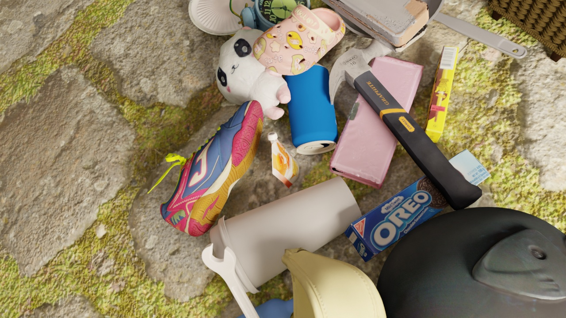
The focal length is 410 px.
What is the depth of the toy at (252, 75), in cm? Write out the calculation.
Edges: (236, 32), (277, 119)
True span parallel to the image plane: about 17.2 cm
Span in the image = sqrt((277 - 236)^2 + (119 - 32)^2) = 96 px
Distance = focal length * true span / span in the image = 410 * 17.2 / 96 = 73.5 cm
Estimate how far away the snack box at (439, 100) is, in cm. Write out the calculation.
Edges: (451, 46), (432, 141)
True span parallel to the image plane: about 16.0 cm
Span in the image = sqrt((451 - 432)^2 + (141 - 46)^2) = 97 px
Distance = focal length * true span / span in the image = 410 * 16.0 / 97 = 67.6 cm
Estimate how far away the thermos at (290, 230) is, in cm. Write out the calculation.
Edges: (220, 258), (338, 177)
True span parallel to the image plane: about 22.8 cm
Span in the image = sqrt((338 - 220)^2 + (258 - 177)^2) = 143 px
Distance = focal length * true span / span in the image = 410 * 22.8 / 143 = 65.4 cm
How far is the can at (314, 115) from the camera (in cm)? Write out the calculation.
Edges: (305, 71), (317, 154)
True span parallel to the image plane: about 14.6 cm
Span in the image = sqrt((317 - 305)^2 + (154 - 71)^2) = 84 px
Distance = focal length * true span / span in the image = 410 * 14.6 / 84 = 71.3 cm
